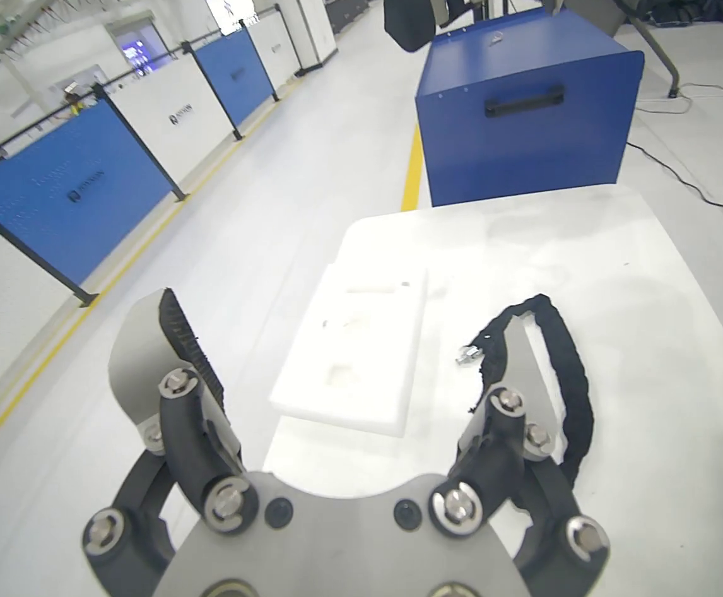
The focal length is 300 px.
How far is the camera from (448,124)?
648mm

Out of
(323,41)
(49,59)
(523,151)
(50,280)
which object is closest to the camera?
(523,151)

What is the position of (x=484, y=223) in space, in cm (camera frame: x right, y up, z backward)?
(25.4, 15.4, -63.2)

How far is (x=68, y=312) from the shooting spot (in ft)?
7.259

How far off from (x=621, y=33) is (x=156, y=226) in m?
4.978

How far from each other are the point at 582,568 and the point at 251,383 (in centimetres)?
136.4

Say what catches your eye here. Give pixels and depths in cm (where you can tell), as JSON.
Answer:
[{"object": "chain", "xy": [575, 366]}, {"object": "blue cabinet", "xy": [527, 108], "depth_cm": 57.6}]

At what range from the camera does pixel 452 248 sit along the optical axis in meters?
0.612

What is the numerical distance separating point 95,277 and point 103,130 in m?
1.319

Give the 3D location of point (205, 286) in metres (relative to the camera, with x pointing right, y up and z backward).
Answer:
(-1.007, 0.075, -1.893)

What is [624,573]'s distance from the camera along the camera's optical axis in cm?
25.3

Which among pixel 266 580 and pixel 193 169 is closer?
pixel 266 580

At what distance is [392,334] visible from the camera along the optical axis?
473 millimetres

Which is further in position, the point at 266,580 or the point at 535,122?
the point at 535,122

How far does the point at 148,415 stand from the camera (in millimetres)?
81

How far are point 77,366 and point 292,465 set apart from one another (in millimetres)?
2106

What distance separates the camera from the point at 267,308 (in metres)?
1.563

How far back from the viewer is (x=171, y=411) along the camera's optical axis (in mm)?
74
